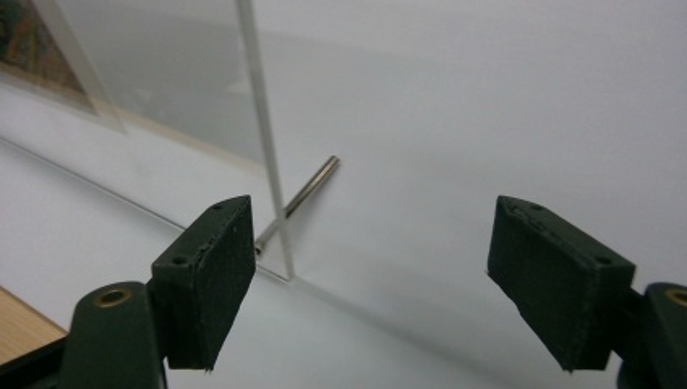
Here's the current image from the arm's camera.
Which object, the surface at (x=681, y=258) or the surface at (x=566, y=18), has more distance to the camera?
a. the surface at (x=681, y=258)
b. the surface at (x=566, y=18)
b

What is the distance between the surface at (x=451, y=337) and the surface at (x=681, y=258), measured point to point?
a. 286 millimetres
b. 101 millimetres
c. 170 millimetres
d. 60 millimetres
b

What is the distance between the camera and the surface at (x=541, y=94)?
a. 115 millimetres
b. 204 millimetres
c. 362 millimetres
b

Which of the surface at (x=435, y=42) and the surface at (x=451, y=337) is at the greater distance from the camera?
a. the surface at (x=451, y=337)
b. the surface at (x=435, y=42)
b

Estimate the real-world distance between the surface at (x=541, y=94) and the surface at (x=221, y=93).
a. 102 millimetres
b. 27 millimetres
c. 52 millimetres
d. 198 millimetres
d

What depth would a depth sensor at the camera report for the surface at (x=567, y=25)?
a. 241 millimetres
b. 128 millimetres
a

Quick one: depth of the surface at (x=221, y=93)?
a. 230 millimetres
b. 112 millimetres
a

